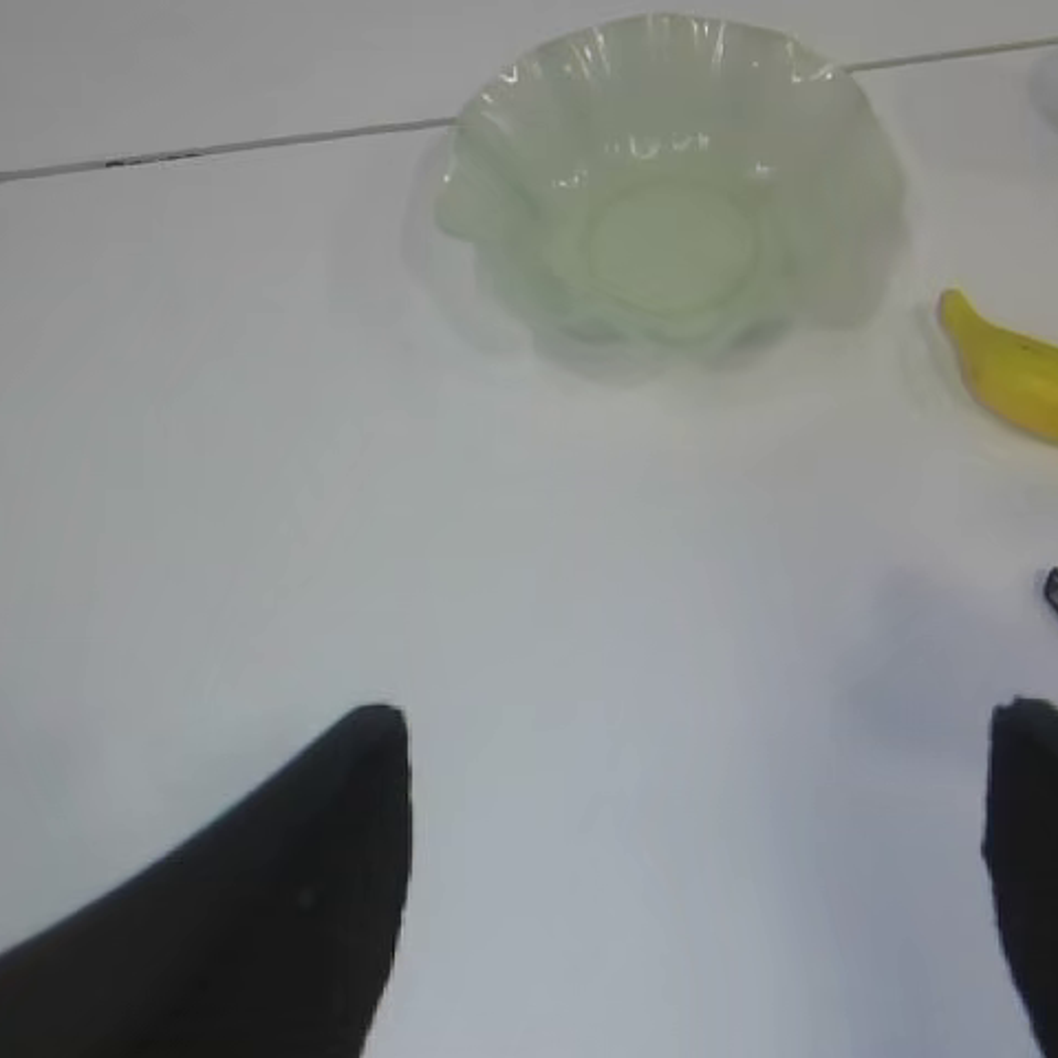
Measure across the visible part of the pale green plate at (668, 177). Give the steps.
True size: about 21.6 cm
Edges: (452, 154), (898, 210)
Size in the image = sqrt((898 - 452)^2 + (210 - 154)^2) = 450 px
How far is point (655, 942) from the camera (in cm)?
39.7
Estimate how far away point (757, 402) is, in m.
0.513
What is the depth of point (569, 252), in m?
0.559
